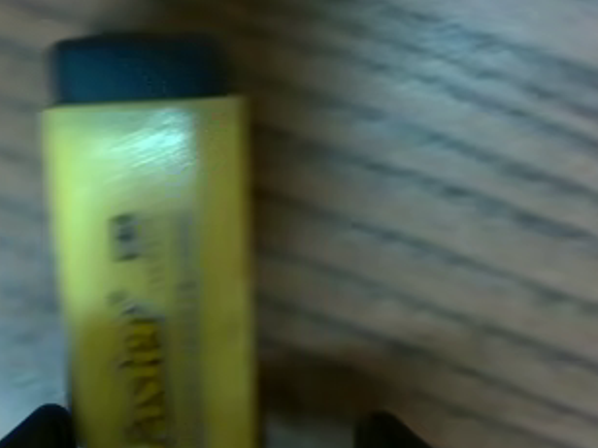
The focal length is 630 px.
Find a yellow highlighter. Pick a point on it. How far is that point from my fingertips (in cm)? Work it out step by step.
Where the fingertips would meet: at (220, 441), depth ≈ 9.5 cm
Yellow highlighter: at (142, 123), depth ≈ 7.6 cm
Ahead = object depth - fingertip depth = 7.6 - 9.5 = -1.9 cm
Right of the fingertips ≈ -0.9 cm
Down from the fingertips ≈ -4.5 cm
Straight-line distance = sqrt(ahead^2 + right^2 + down^2) = sqrt((-1.9)^2 + (-0.9)^2 + (-4.5)^2) = 5.0 cm
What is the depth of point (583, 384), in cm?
9.4
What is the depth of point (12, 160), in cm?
9.3
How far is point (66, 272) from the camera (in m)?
0.08
